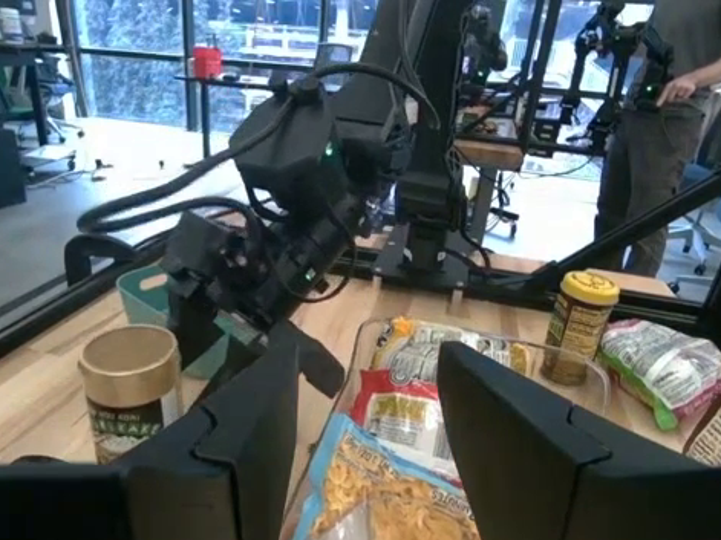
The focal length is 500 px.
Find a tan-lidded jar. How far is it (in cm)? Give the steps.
Location: (146, 381)
Opposite edges: (88, 400), (179, 381)
Apparent size = √((179 - 88)² + (400 - 381)²) = 93 px
Physical size ≈ 4.6 cm
Depth = focal length · physical size / apparent size = 500 · 4.6 / 93 = 24.7 cm
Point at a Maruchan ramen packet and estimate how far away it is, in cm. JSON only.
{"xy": [380, 505], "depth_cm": 20.9}
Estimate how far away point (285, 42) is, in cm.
442.5
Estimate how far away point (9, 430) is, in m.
0.388
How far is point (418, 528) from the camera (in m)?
0.203
